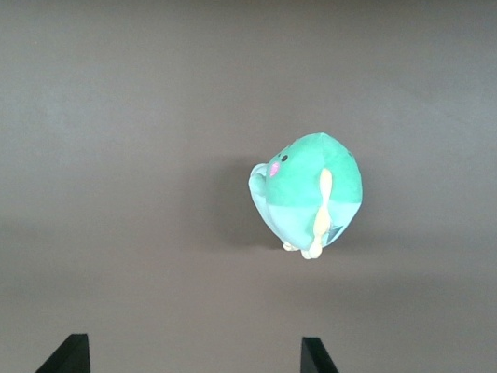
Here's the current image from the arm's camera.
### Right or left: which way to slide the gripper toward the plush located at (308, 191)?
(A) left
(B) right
(B) right

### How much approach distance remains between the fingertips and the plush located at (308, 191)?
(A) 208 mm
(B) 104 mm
(A) 208 mm

